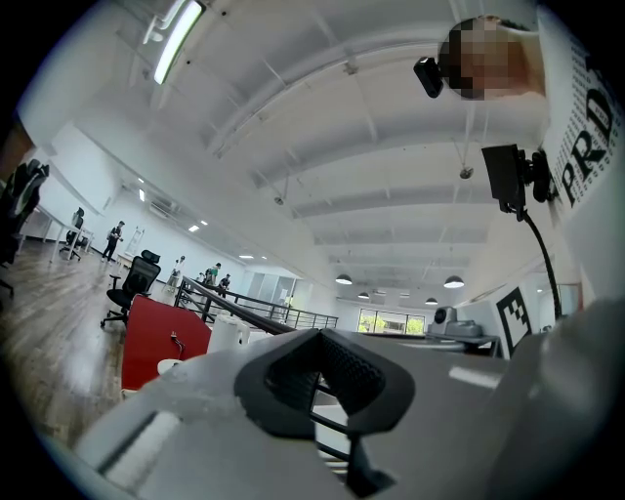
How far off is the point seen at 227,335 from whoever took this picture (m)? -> 0.51 m
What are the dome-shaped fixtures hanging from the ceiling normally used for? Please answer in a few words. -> Lighting the room
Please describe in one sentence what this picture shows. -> A wide-angle view shows a bright, spacious indoor room with a white ceiling, a dark gripper in the foreground, a person with a blurred face at the upper right, and several people in the background.
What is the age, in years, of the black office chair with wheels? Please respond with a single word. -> Unknown
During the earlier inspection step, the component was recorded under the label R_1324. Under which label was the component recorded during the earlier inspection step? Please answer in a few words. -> The label R_1324
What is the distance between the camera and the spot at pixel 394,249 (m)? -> 4.38 m
